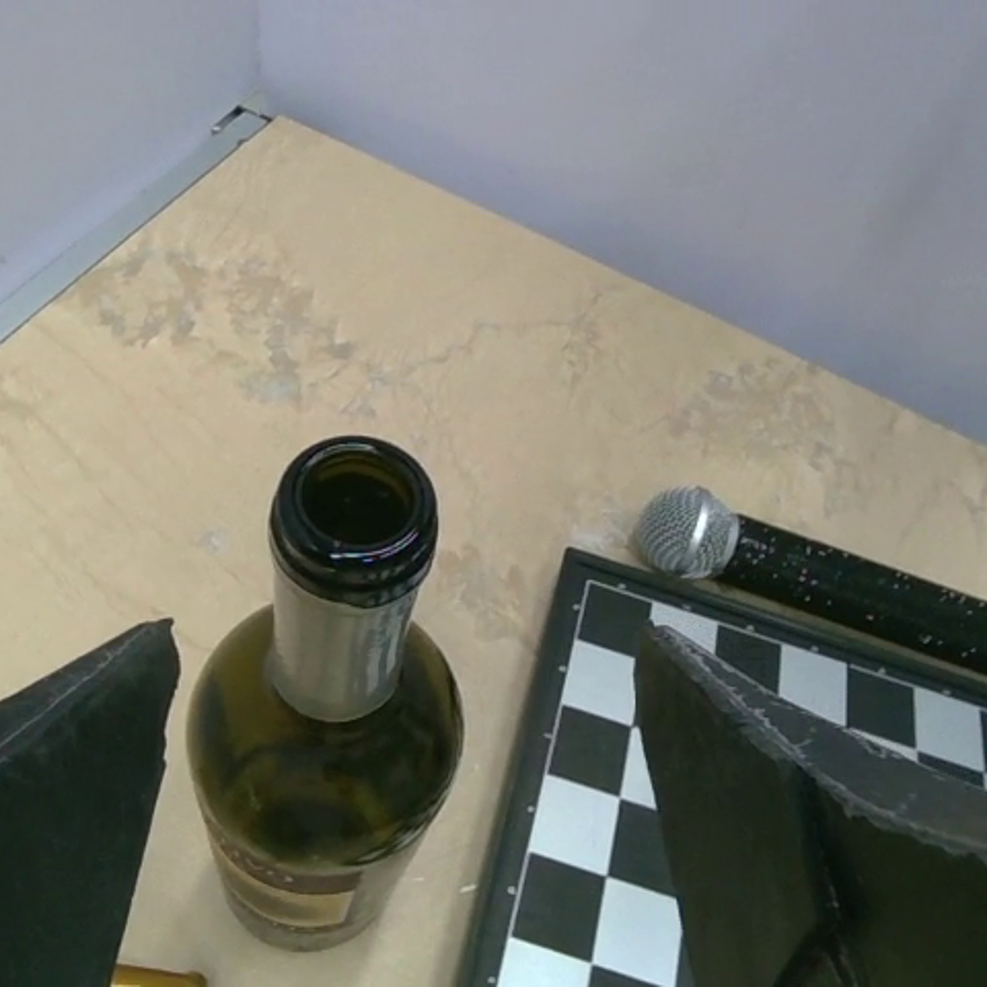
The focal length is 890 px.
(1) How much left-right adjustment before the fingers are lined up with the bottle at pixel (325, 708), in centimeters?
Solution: Left: 1.9 centimeters
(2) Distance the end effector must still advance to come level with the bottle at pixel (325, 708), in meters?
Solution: 0.012 meters
